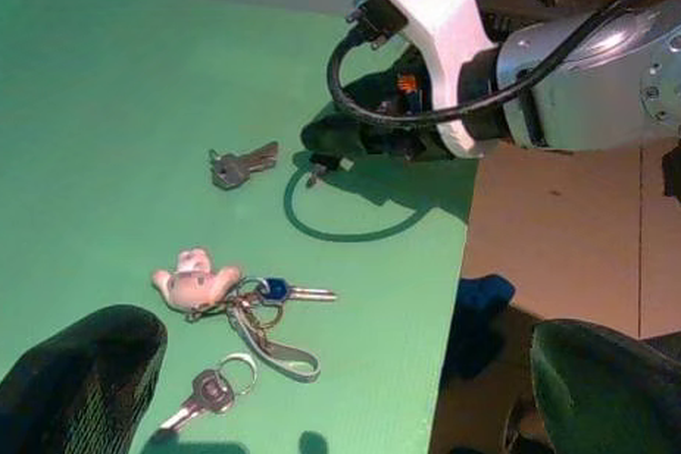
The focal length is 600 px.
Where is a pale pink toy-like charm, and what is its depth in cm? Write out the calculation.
Pixel: (191, 288)
Opposite edges: (169, 304), (211, 263)
Apparent size = √((211 − 169)² + (304 − 263)²) = 59 px
Real size ≈ 3.4 cm
Depth = focal length × real size / apparent size = 600 × 3.4 / 59 = 34.6 cm
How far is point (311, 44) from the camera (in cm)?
46.1
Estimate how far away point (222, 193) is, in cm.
39.1
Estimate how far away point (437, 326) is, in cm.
34.6
